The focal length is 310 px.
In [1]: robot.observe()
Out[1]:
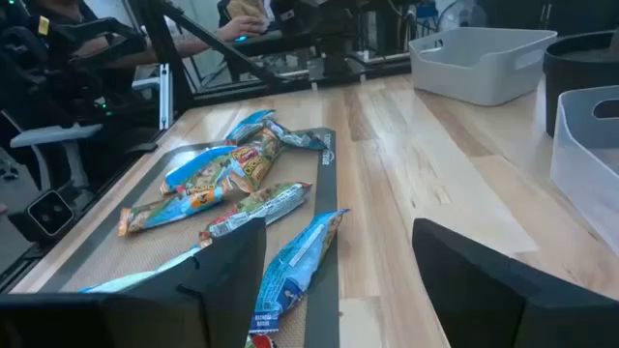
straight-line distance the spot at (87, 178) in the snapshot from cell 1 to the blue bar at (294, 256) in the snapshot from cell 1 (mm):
492
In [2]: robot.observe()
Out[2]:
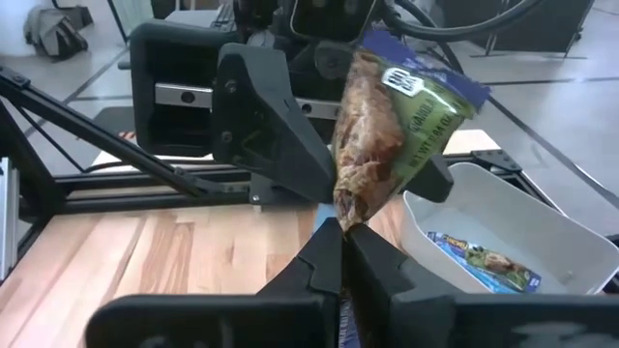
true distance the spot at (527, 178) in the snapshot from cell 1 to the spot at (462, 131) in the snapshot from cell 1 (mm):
124
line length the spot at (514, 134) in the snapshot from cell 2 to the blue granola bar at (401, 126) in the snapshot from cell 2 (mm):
2848
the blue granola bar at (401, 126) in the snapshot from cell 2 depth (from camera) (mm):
91
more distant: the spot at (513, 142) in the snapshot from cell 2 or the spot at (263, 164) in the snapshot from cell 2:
spot at (513, 142) in the snapshot from cell 2
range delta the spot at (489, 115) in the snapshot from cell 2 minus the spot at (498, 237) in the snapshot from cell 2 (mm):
2275
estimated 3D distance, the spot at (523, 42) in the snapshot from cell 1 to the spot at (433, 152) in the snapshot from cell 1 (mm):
295
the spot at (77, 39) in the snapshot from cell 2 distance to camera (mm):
3246
